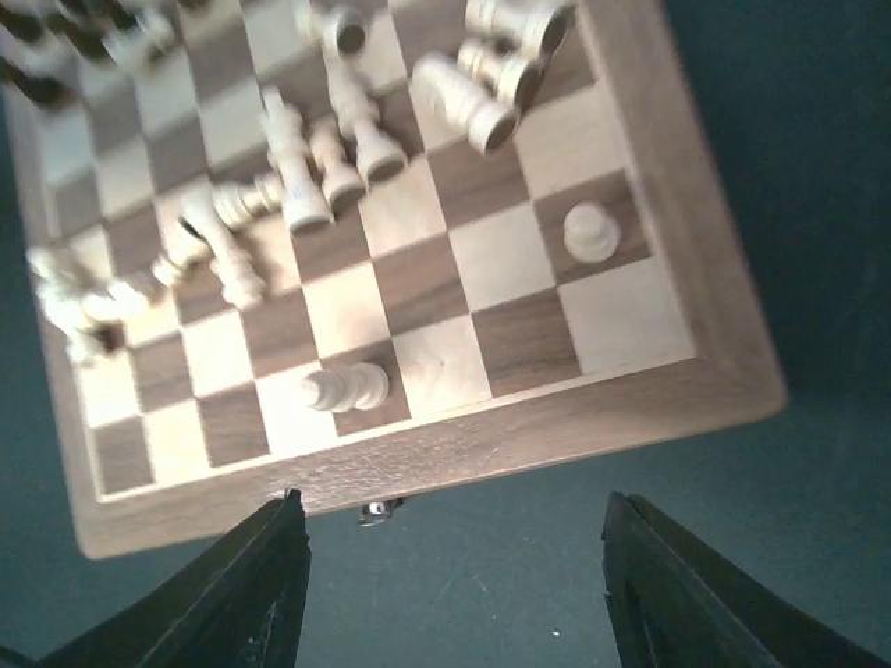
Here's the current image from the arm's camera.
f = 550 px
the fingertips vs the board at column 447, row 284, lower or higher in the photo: lower
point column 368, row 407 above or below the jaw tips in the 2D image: above
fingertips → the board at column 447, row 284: 10.7 centimeters
